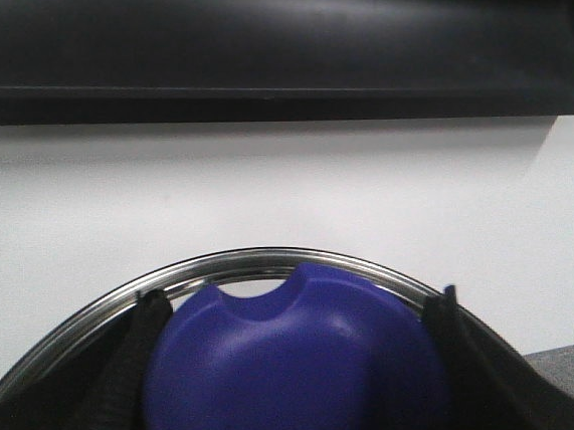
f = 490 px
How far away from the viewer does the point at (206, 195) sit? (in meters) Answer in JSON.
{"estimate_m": 0.394}

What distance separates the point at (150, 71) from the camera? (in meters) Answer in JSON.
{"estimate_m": 0.291}

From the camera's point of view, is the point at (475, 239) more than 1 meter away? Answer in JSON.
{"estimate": false}

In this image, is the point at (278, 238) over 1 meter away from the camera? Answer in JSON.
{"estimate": false}

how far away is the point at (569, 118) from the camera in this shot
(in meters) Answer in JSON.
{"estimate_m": 0.478}

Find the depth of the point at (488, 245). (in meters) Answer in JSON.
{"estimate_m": 0.506}

